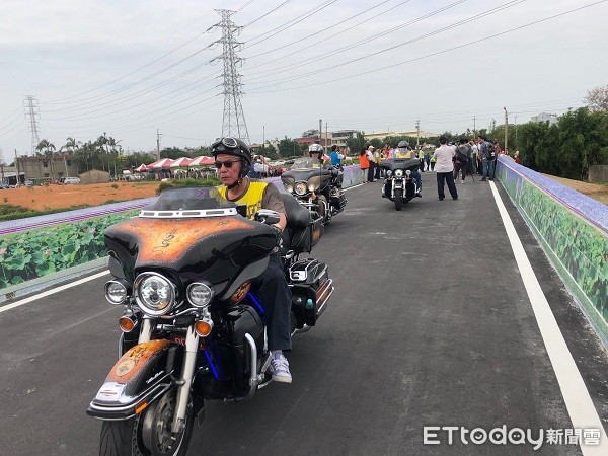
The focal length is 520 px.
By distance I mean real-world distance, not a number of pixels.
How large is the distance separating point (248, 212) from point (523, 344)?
276cm

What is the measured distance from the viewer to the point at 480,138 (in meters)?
22.6

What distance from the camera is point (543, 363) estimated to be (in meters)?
4.29

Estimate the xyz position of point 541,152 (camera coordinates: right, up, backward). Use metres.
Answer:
(21.59, 6.86, -47.03)

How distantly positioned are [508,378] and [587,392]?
21.5 inches

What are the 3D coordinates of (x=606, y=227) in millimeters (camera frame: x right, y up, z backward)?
(2810, 5, -4809)

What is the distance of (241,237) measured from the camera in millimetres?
3035

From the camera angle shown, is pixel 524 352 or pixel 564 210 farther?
pixel 564 210

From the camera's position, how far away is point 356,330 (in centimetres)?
521

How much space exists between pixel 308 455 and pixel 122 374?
49.8 inches

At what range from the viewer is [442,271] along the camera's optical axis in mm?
7367

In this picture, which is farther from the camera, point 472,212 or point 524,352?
point 472,212

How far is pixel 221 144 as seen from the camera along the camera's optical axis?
12.9 ft

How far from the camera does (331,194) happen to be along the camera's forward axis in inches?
477

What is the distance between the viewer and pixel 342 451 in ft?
10.5

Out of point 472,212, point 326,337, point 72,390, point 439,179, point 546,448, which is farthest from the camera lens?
point 439,179

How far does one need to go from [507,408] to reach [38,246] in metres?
6.29

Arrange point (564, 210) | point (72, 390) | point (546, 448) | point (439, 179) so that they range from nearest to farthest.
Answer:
point (546, 448) → point (72, 390) → point (564, 210) → point (439, 179)

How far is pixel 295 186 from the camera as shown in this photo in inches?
436

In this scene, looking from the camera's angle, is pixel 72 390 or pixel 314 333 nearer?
pixel 72 390

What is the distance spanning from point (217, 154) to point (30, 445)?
2368 mm

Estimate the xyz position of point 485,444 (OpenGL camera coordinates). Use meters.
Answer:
(1.14, -1.35, -3.24)

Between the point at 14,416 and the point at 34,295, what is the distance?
11.1ft
